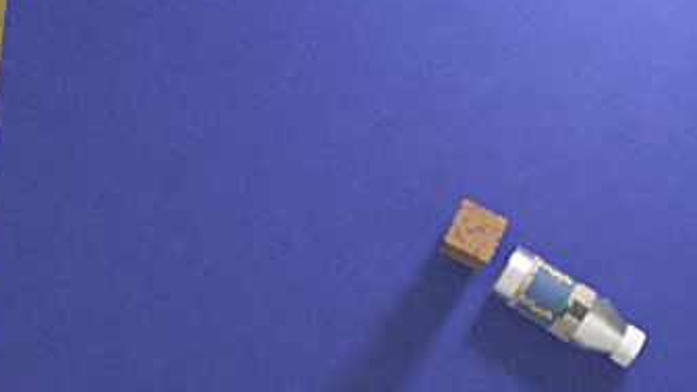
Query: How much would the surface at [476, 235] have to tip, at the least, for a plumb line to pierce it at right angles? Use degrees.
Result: 0
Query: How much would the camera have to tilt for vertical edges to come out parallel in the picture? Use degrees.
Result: 82
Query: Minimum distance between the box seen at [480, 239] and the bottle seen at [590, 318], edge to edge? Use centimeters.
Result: 1.7
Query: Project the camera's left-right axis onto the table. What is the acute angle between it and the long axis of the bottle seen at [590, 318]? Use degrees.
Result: 33
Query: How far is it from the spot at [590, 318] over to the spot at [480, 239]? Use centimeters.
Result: 13.6
